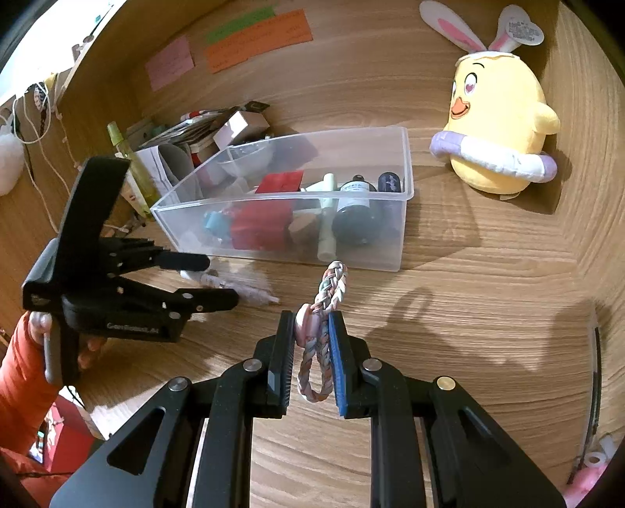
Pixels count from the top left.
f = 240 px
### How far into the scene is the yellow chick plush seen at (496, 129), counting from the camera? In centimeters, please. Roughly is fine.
15 cm.

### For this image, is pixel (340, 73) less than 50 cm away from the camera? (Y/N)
Y.

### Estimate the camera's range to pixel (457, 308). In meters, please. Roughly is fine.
0.15 m.

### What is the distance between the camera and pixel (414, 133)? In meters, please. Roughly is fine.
0.32 m.

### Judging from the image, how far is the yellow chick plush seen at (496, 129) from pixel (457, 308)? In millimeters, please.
174 mm.

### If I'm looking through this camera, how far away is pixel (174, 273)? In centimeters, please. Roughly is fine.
26 cm.

